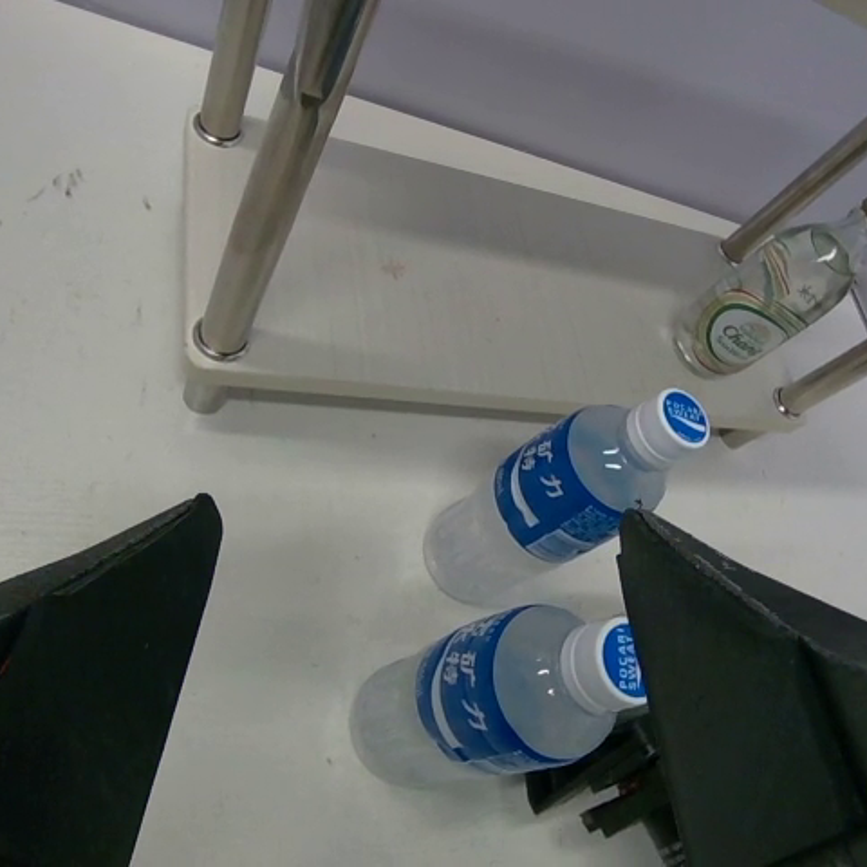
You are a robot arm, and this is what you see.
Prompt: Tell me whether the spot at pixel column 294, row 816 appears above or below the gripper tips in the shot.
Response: Below.

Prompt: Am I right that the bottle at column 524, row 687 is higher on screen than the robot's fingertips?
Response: No.

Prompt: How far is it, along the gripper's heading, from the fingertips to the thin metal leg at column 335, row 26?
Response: About 16.4 cm.

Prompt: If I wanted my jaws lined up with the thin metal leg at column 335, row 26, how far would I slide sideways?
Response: 3.1 cm left.

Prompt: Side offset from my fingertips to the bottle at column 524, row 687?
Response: 3.6 cm right.

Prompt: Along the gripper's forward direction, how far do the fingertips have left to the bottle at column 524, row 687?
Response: About 1.4 cm.

